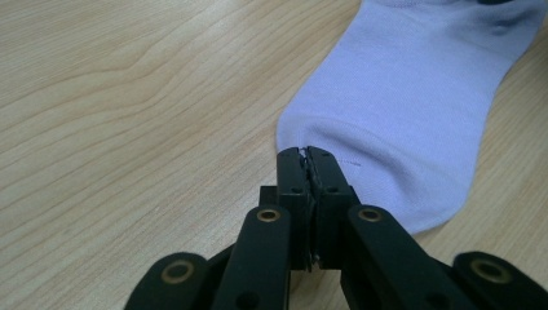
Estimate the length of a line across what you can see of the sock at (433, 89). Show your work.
True span ≈ 8.2 cm
Edges: (344, 33), (483, 121)
Apparent span = √((483 − 344)² + (121 − 33)²) = 165 px
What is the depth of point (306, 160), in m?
0.093
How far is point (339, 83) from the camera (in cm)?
13.0
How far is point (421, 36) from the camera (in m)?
0.152
